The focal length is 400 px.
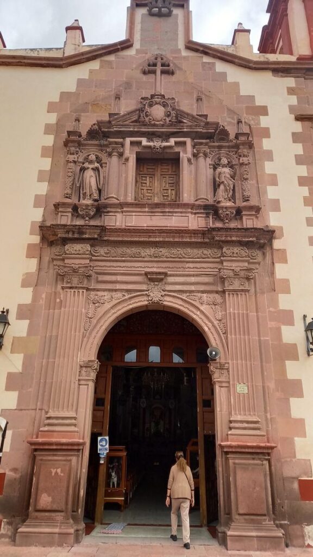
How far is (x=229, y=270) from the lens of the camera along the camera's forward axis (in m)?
8.84

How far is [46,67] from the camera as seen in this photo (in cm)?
1141

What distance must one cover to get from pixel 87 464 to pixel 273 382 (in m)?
3.97

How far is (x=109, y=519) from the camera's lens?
854 cm

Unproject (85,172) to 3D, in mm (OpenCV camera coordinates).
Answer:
(-1729, -2577, 9844)

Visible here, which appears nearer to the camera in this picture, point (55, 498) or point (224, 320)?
point (55, 498)

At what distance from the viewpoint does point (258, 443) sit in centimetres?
741

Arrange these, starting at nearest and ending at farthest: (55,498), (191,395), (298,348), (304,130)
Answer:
(55,498) < (298,348) < (304,130) < (191,395)

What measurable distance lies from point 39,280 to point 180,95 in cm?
636

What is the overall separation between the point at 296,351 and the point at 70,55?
9.90 meters

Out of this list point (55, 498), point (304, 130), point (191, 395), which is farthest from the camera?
point (191, 395)

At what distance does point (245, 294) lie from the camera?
870 cm

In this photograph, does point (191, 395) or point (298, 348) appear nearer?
point (298, 348)

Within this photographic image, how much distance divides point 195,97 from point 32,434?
9234 mm

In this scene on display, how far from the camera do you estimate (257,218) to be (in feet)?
31.0

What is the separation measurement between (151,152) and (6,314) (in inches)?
208

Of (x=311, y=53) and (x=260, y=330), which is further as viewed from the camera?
(x=311, y=53)

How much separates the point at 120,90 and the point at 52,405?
27.6 ft

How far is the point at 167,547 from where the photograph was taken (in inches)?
267

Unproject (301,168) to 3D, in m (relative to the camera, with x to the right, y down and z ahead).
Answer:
(3.63, -2.76, 10.12)

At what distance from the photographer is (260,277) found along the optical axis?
898cm

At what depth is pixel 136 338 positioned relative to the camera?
998 centimetres

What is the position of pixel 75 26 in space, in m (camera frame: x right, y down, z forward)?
(-2.46, -7.64, 12.25)
